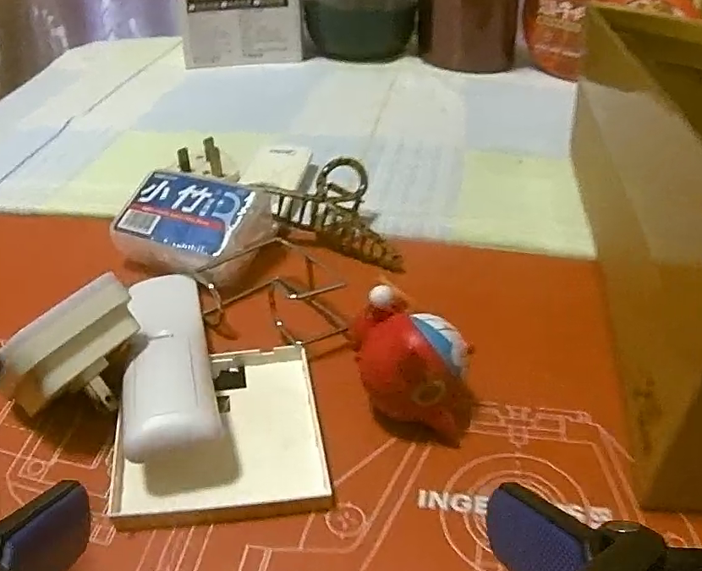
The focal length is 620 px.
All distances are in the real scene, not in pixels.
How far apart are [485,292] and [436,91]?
31.1cm

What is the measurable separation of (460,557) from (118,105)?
1.761 ft

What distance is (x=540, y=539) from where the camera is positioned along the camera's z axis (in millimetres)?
105

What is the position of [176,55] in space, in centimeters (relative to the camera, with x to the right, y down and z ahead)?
(-20.3, -28.0, 71.0)

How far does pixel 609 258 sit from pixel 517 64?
1.334 feet

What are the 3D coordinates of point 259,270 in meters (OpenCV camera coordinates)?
(-0.053, -0.009, 0.364)

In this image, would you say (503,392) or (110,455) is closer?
(110,455)

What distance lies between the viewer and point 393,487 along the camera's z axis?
0.794 feet

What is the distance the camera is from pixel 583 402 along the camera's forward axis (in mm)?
279

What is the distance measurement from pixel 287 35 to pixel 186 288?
1.400 feet

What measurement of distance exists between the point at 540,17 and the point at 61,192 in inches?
20.20

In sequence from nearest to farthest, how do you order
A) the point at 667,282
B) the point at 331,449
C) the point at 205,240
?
1. the point at 667,282
2. the point at 331,449
3. the point at 205,240

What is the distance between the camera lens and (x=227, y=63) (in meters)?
0.664

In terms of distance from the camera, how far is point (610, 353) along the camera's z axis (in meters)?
0.307

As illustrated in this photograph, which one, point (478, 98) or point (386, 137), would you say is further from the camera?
point (478, 98)

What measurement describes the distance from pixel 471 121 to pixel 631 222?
274 mm

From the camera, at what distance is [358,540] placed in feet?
0.728

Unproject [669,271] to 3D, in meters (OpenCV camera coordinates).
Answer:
(0.126, -0.008, 0.229)

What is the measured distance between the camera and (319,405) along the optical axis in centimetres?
27.9

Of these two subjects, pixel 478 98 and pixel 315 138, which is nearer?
pixel 315 138

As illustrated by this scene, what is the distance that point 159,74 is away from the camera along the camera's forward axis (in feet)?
2.156

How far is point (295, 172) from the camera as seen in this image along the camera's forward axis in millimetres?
428

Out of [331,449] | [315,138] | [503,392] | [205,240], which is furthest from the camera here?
[315,138]
